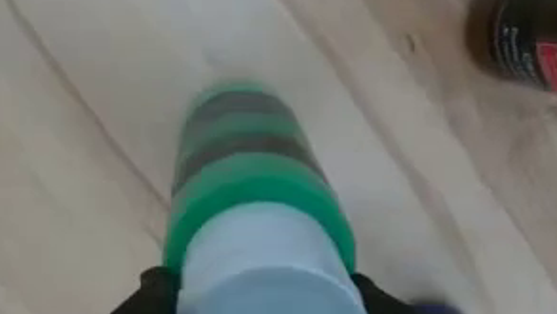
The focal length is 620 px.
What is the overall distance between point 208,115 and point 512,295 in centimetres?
12.8

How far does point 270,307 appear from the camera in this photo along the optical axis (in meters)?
0.080

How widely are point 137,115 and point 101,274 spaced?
0.050 metres

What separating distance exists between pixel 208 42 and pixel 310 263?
10.1 centimetres

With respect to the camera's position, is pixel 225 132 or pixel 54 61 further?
pixel 54 61

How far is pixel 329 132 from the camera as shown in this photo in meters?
0.184

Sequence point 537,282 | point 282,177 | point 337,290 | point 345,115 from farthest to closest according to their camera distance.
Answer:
1. point 537,282
2. point 345,115
3. point 282,177
4. point 337,290

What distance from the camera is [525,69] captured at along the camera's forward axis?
0.164 m

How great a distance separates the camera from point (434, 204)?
198 mm

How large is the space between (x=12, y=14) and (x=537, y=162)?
0.161 m

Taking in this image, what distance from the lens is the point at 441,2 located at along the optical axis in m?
0.183

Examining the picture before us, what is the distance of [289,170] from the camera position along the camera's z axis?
4.17 inches

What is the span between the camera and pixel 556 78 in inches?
6.01

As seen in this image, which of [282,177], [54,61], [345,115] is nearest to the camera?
[282,177]

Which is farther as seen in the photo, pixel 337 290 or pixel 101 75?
pixel 101 75

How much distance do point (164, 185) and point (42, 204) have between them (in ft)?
0.115

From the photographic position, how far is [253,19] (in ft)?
0.561

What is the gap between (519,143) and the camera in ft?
0.655

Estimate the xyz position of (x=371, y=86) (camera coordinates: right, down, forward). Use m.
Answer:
(0.026, -0.020, 0.184)

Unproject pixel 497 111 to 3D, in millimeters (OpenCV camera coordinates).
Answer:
(65, -13, 195)

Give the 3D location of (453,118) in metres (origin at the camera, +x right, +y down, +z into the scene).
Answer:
(0.051, -0.011, 0.192)

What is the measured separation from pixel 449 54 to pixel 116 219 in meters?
0.108

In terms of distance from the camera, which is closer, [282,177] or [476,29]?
[282,177]
